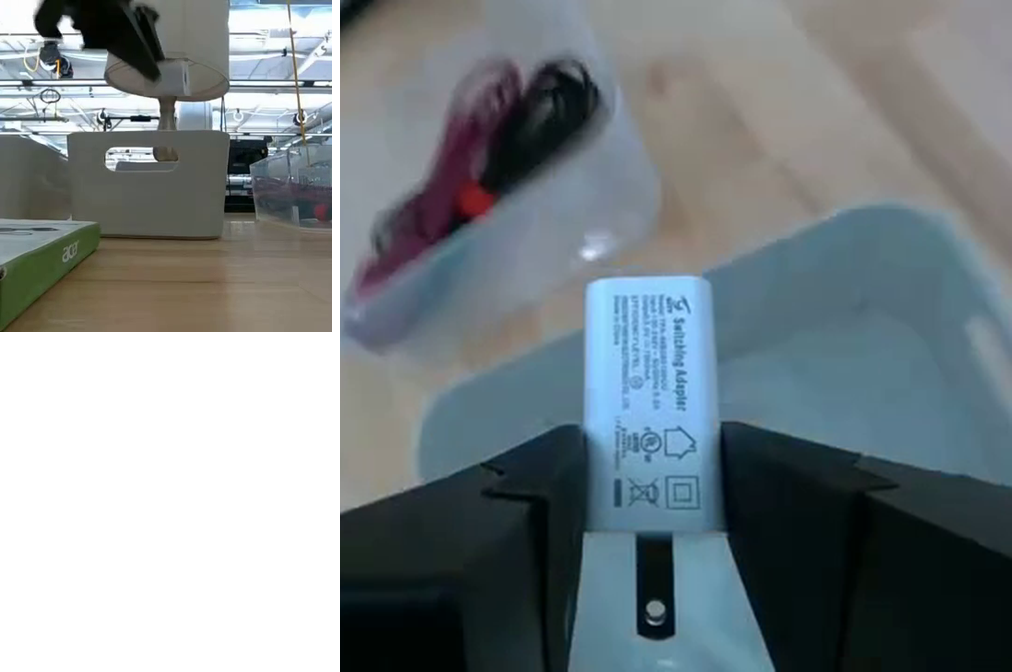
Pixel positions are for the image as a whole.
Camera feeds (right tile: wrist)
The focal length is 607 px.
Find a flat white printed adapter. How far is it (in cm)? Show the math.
Position in the image: (652, 400)
Opposite edges: (646, 276), (655, 535)
Span in the image = √((655 − 646)² + (535 − 276)²) = 259 px
Real span ≈ 4.4 cm
Depth = focal length × real span ÷ span in the image = 607 × 4.4 ÷ 259 = 10.3 cm
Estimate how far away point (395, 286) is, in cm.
27.6
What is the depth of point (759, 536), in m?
0.086
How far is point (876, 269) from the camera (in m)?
0.211
